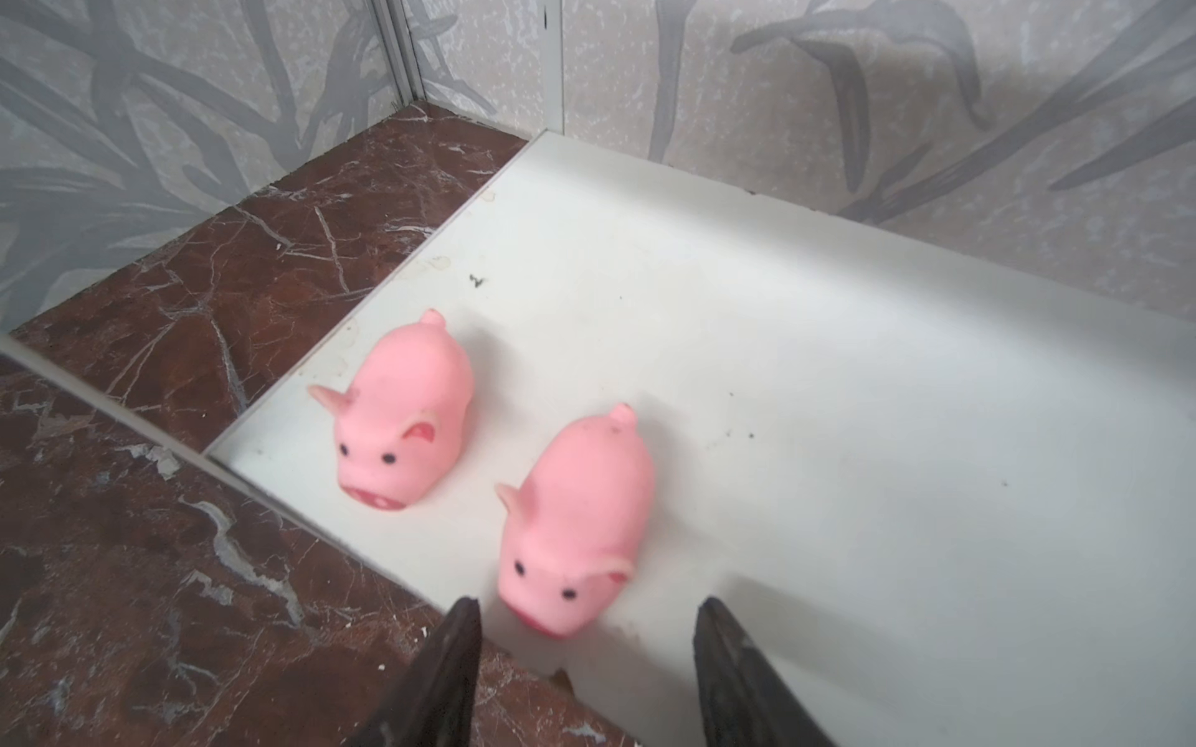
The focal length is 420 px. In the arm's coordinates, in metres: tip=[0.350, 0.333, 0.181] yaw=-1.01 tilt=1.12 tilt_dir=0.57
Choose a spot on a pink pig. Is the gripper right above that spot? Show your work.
Pink pig: at (400, 408)
Spot straight below the gripper: (578, 617)
Offset right in the image ≈ -0.043 m
Offset up in the image ≈ 0.039 m
Image right, in the arm's axes = (cos(yaw), sin(yaw)) = (cos(-1.01), sin(-1.01)) = (0.532, -0.847)
Image up, in the arm's axes = (-sin(yaw), cos(yaw)) = (0.847, 0.532)
Move = offset right × image right + offset up × image up = -0.043 × (0.532, -0.847) + 0.039 × (0.847, 0.532) = (0.010, 0.057) m
Target = tip + move = (0.350, 0.333) + (0.010, 0.057) = (0.360, 0.390) m
Length of the move = √(0.010² + 0.057²) = 0.058 m
Lined up (within 0.02 m)? 0.058 ≥ 0.02, so no
